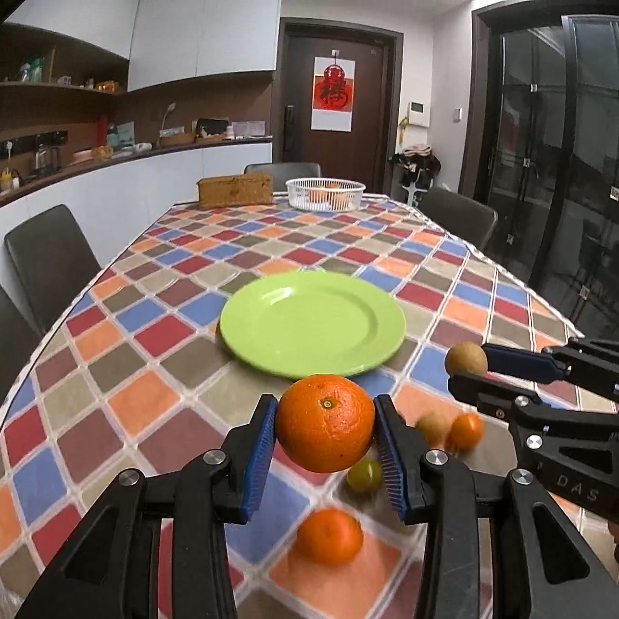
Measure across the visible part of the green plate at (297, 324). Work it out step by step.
Actual size: about 21.8 cm
Edges: (220, 330), (404, 318)
Size in the image = sqrt((404 - 220)^2 + (330 - 318)^2) = 184 px
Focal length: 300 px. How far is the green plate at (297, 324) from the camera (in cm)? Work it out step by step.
Depth = focal length * actual size / size in the image = 300 * 21.8 / 184 = 35.5 cm
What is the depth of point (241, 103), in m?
1.64
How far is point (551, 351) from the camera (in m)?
0.14
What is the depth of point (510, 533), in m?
0.05
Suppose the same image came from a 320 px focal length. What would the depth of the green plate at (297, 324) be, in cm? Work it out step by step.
Depth = focal length * actual size / size in the image = 320 * 21.8 / 184 = 37.9 cm
